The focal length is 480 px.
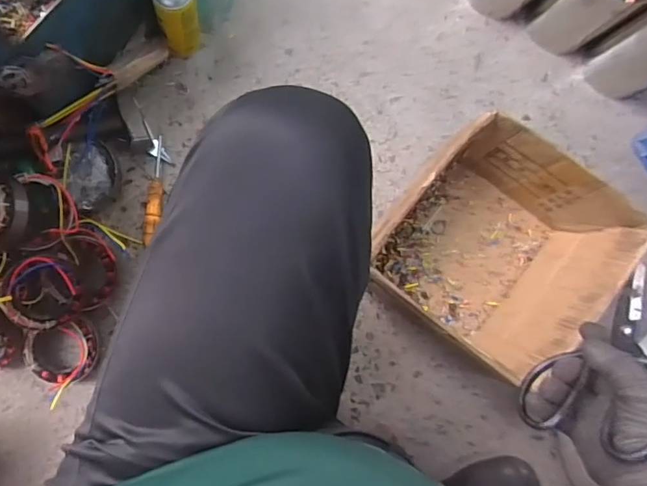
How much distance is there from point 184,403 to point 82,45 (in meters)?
0.539

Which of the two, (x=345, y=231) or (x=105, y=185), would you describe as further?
(x=105, y=185)

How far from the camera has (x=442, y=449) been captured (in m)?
0.823

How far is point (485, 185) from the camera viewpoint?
87.2 cm

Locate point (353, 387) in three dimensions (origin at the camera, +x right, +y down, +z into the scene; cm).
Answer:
(4.0, 23.6, 82.9)

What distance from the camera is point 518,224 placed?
862mm

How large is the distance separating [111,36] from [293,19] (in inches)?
12.54

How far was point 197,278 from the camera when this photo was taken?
336mm

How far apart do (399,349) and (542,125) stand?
462 mm

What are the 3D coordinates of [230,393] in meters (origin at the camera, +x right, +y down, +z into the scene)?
(-0.070, 0.110, 0.350)

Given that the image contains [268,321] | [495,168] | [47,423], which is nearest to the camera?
[268,321]

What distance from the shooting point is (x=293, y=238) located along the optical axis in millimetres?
335

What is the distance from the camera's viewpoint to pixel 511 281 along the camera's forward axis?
86.0 centimetres

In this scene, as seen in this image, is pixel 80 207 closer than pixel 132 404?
No

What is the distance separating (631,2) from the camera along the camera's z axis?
83.1 cm

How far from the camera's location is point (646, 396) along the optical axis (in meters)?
0.435

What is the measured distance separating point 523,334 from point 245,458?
1.855ft

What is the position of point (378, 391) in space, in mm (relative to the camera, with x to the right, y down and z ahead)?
(80, 241, 832)

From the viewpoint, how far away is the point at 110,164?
0.734 metres

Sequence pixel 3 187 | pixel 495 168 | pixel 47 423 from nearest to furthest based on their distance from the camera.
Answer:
pixel 3 187 → pixel 47 423 → pixel 495 168

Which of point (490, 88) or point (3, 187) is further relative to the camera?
point (490, 88)

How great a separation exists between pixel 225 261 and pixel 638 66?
2.646 ft

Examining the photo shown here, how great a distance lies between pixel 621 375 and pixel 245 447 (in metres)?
0.311
